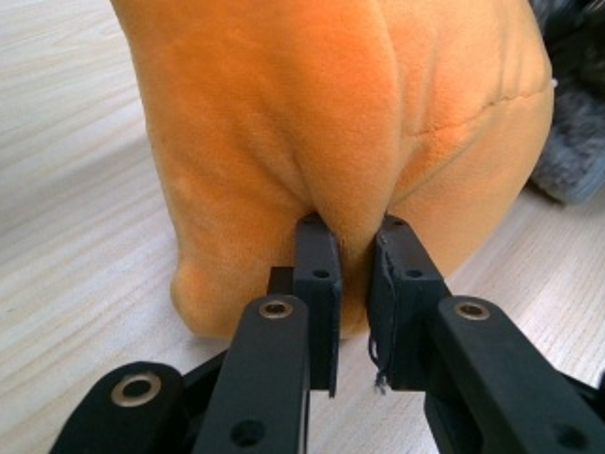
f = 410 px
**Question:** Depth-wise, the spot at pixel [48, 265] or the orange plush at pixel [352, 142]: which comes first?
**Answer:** the orange plush at pixel [352, 142]

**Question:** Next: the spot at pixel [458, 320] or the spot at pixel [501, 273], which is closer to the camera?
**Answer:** the spot at pixel [458, 320]

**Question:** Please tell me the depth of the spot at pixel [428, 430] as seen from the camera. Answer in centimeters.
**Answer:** 13cm

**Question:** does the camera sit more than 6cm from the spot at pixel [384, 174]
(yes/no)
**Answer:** yes

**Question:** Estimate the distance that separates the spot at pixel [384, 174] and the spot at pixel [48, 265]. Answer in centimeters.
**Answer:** 12cm

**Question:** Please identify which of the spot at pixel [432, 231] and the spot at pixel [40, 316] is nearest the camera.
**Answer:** the spot at pixel [432, 231]

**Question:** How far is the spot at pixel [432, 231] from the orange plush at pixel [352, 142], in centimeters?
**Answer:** 4cm

